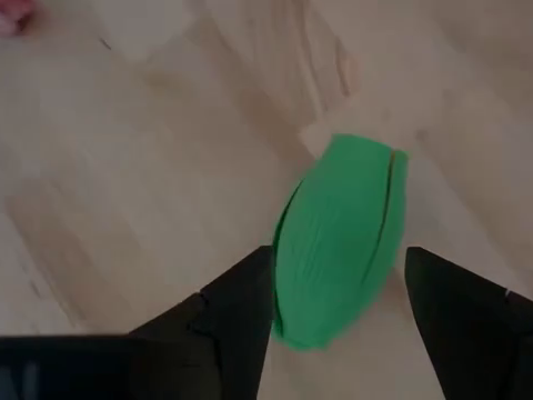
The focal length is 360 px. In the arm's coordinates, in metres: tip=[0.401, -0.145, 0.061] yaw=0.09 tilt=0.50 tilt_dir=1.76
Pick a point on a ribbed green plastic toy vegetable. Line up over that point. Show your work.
Ribbed green plastic toy vegetable: pixel (340, 228)
Where the gripper would land: (339, 264)
Gap right in the image ≈ 0.000 m
Gap up in the image ≈ 0.014 m
Image right, in the arm's axes = (cos(yaw), sin(yaw)) = (cos(0.09), sin(0.09)) = (0.996, 0.090)
Image up, in the arm's axes = (-sin(yaw), cos(yaw)) = (-0.090, 0.996)
Move = gap right * image right + gap up * image up = 0.000 * (0.996, 0.090) + 0.014 * (-0.090, 0.996) = (-0.001, 0.014) m
Goal = tip + move = (0.401, -0.145) + (-0.001, 0.014) = (0.400, -0.131) m
Length of the move = sqrt((-0.001)^2 + 0.014^2) = 0.014 m
Lined up before moving (within 0.02 m)? 0.014 < 0.02, so yes
